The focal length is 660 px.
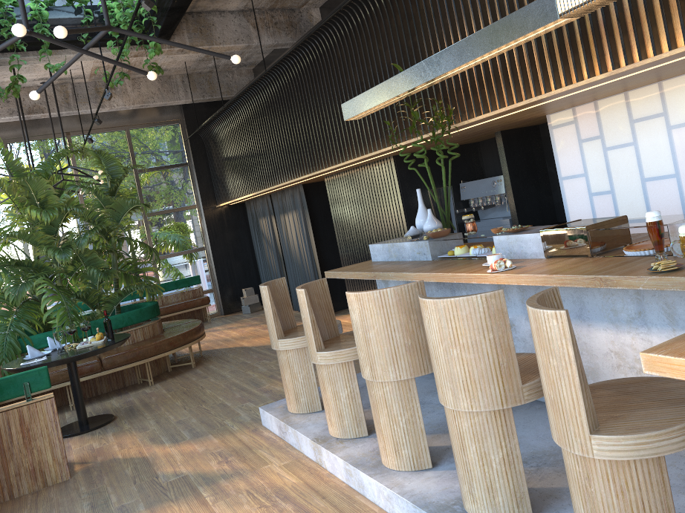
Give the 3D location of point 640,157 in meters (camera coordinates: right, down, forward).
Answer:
(2.31, -0.77, 4.89)

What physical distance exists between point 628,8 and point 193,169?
33.3 ft

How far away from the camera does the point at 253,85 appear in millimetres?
9171

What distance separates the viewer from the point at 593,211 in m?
5.47

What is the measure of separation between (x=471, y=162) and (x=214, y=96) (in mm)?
6060

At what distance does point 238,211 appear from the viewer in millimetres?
12914

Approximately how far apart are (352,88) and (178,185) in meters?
6.73

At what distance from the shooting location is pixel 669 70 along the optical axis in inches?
158

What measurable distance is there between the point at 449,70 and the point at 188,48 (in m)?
1.65

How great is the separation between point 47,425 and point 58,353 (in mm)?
1331

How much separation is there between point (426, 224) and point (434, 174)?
2646 mm

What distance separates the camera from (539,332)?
7.17 feet

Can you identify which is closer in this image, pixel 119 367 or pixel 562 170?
pixel 562 170

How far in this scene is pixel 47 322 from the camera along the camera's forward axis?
821cm

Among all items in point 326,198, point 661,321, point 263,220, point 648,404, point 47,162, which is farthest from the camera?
point 263,220

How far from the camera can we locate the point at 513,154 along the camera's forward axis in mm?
6675

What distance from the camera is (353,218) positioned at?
28.4ft

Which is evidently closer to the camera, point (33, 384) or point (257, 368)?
point (33, 384)

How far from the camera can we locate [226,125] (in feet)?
36.4

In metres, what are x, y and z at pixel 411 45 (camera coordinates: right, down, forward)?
(0.60, -1.83, 5.58)

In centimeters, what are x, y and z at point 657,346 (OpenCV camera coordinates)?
(83, 24, 170)

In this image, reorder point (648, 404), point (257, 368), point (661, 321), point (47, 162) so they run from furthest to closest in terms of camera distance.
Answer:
point (47, 162) → point (257, 368) → point (661, 321) → point (648, 404)
